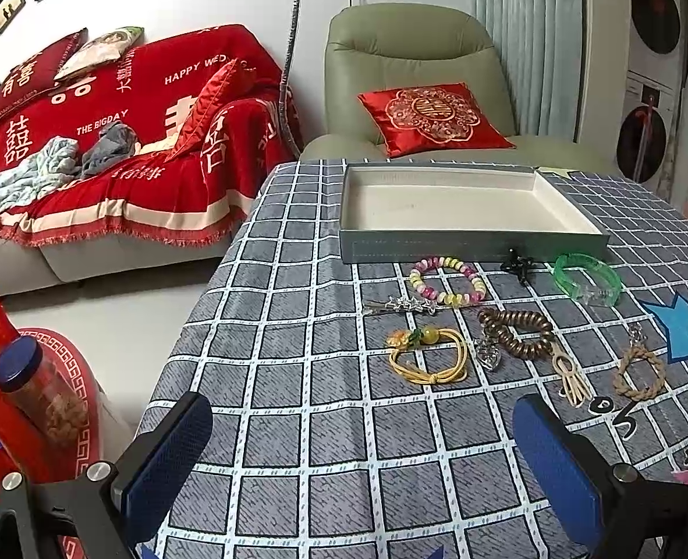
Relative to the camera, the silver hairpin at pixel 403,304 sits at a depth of 28.7 centimetres.
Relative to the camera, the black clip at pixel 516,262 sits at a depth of 31.0 centimetres.
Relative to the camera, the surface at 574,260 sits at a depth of 32.0 centimetres.
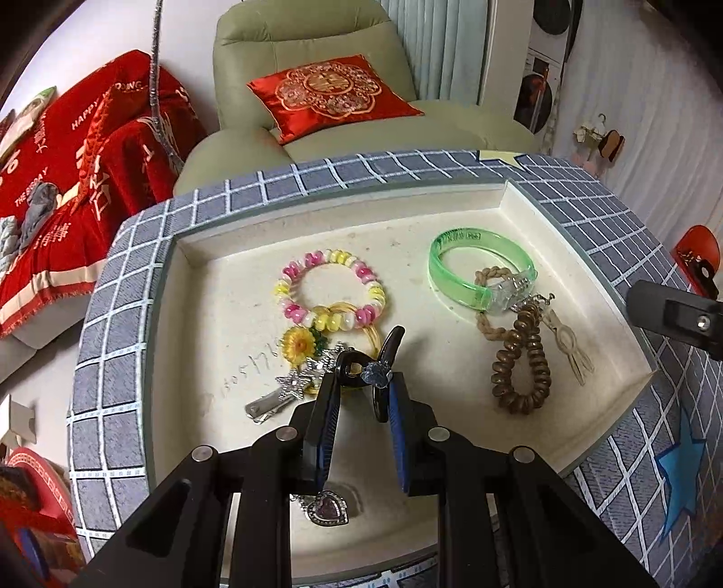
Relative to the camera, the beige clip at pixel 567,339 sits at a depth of 15.5 centimetres.
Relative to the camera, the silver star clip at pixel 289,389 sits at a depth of 13.1 centimetres.
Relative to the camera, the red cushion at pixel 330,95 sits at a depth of 60.1 centimetres.
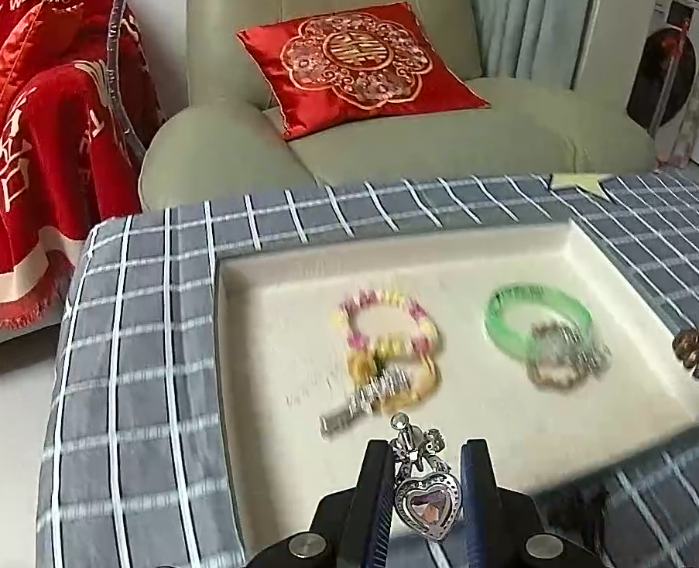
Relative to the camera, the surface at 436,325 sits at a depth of 31.8 centimetres.
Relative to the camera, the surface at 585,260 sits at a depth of 36.3 centimetres.
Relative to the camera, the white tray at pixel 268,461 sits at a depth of 24.0 centimetres.
